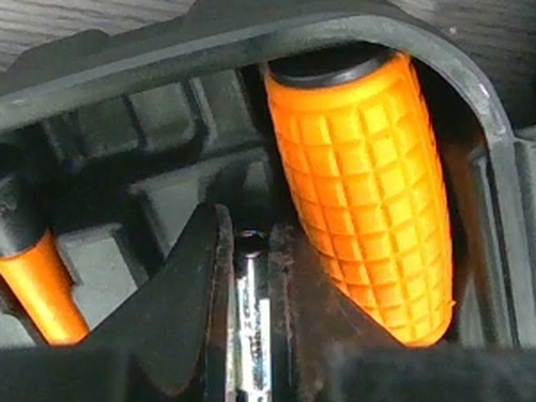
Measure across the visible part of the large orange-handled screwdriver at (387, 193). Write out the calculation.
Actual size ~ 2.4 cm
Endpoints: (299, 216), (442, 180)
Apparent size = sqrt((442 - 299)**2 + (216 - 180)**2) = 147 px
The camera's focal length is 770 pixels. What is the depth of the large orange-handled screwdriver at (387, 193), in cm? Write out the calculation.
Depth = focal length * actual size / apparent size = 770 * 2.4 / 147 = 12.6 cm
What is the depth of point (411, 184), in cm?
12.1
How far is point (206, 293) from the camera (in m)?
0.103
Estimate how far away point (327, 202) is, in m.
0.124
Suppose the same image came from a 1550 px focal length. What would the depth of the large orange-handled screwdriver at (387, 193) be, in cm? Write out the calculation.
Depth = focal length * actual size / apparent size = 1550 * 2.4 / 147 = 25.3 cm
